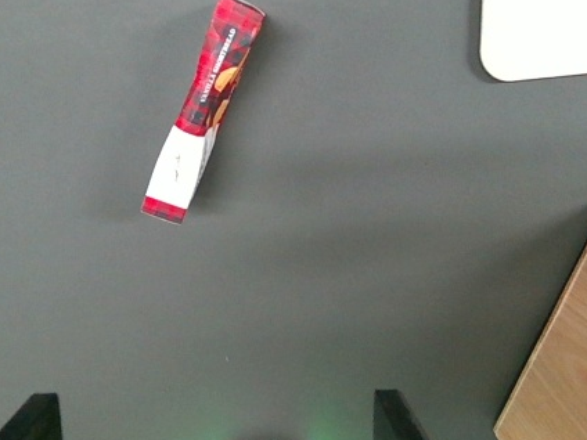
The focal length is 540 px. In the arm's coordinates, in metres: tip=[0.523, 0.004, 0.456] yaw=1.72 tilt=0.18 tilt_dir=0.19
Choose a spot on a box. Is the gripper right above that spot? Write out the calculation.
Box: at (201, 112)
Where the gripper would land: (235, 132)
Error right in the picture: about -0.028 m
Error up in the picture: about 0.035 m
Picture right, in the arm's axes = (cos(yaw), sin(yaw)) = (cos(1.72), sin(1.72)) = (-0.149, 0.989)
Picture up, in the arm's axes = (-sin(yaw), cos(yaw)) = (-0.989, -0.149)
Move = error right * picture right + error up * picture up = -0.028 * (-0.149, 0.989) + 0.035 * (-0.989, -0.149) = (-0.030, -0.033) m
Goal = tip + move = (0.523, 0.004) + (-0.030, -0.033) = (0.493, -0.029) m
Distance to move = sqrt((-0.030)^2 + (-0.033)^2) = 0.045 m
Lined up (within 0.02 m)? 0.045 >= 0.02, so no
